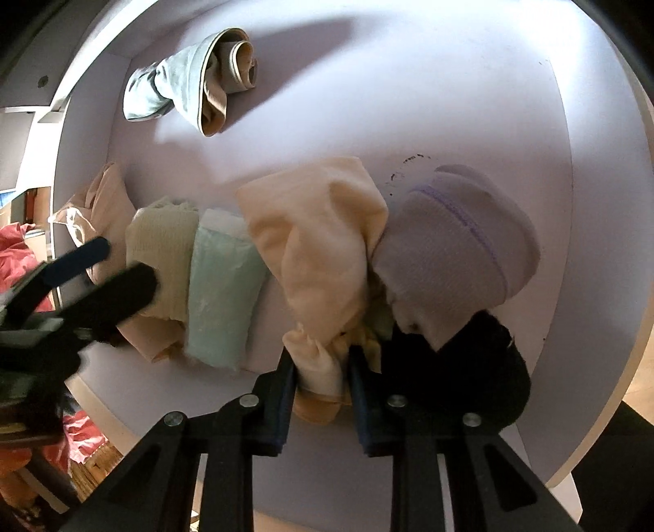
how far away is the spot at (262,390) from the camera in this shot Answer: Approximately 0.084 m.
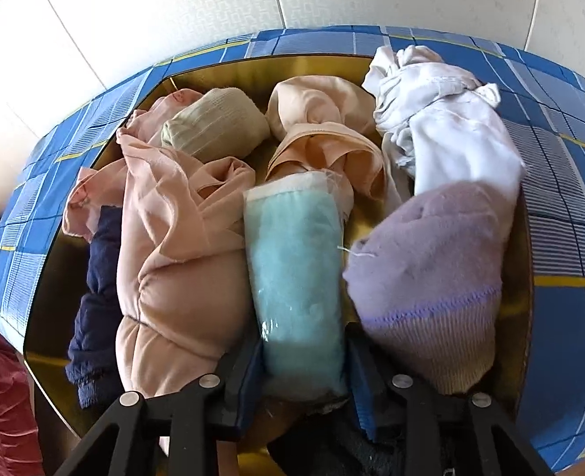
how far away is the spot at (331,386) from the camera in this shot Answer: Approximately 0.097 m.
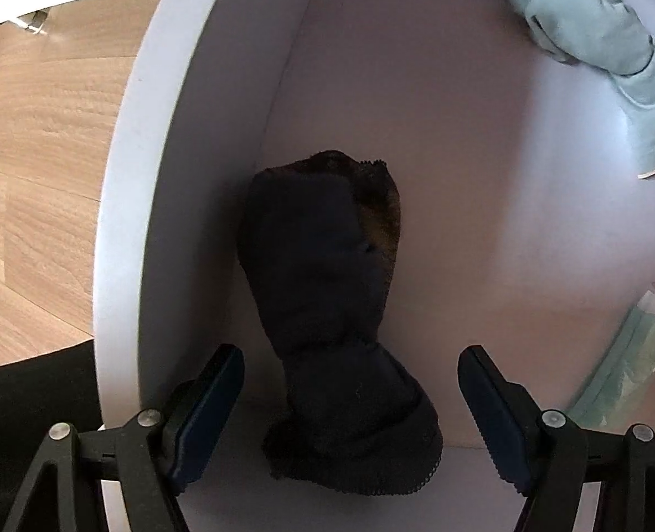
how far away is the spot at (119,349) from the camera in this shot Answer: Approximately 0.077 m.
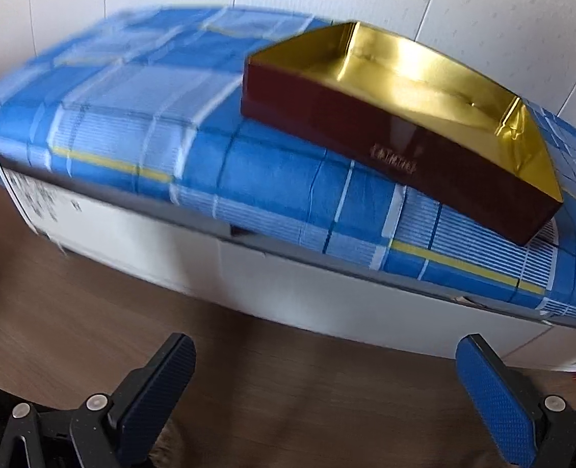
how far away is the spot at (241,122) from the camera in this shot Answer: Approximately 0.244 m.
